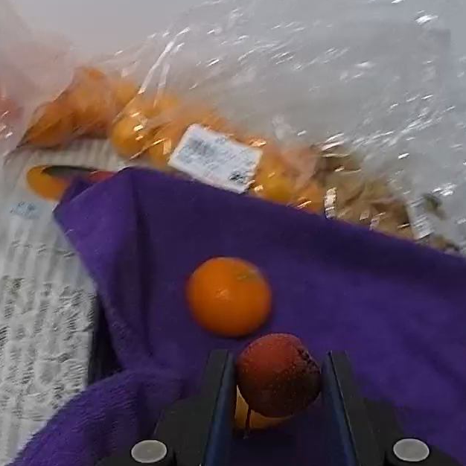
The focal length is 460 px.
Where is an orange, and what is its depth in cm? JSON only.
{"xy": [228, 295], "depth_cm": 21.2}
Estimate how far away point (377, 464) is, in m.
0.074
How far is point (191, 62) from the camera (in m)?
0.322
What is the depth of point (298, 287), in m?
0.282
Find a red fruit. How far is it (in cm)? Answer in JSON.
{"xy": [278, 374], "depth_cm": 11.1}
